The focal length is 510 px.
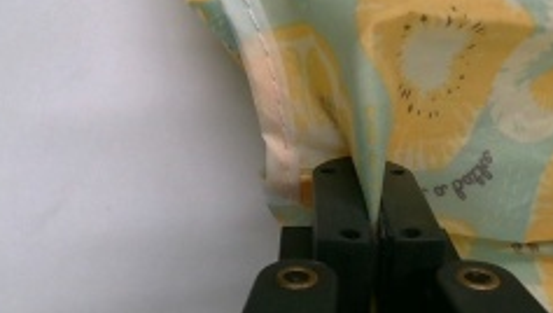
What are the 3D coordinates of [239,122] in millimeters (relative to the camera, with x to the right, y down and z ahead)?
(-12, -11, 179)

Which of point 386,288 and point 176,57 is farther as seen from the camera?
point 176,57

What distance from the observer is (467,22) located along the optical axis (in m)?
0.13

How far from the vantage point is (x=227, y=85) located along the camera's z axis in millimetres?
189

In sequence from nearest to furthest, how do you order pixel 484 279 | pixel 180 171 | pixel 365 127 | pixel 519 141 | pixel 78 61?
pixel 484 279 < pixel 365 127 < pixel 519 141 < pixel 180 171 < pixel 78 61

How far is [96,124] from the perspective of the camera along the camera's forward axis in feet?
0.57

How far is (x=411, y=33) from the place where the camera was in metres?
0.12

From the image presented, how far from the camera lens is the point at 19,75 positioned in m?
0.18

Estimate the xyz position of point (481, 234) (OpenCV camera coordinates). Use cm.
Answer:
(5.5, 2.1, 13.0)

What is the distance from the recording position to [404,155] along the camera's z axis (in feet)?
0.42

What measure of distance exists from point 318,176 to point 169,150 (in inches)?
3.14

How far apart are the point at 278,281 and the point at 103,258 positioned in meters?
0.09

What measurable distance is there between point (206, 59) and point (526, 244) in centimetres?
12.8

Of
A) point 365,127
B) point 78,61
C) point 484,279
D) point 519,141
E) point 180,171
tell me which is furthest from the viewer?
point 78,61

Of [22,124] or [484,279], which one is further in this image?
[22,124]

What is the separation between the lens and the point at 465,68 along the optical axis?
0.446ft

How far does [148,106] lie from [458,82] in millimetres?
104

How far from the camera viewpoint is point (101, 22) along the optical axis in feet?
0.67

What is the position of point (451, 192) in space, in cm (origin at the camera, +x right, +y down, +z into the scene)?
(4.7, 1.0, 13.1)

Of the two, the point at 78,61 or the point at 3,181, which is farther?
the point at 78,61

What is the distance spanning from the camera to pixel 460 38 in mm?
134

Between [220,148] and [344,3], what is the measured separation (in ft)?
0.25

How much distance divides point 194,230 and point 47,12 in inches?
4.33
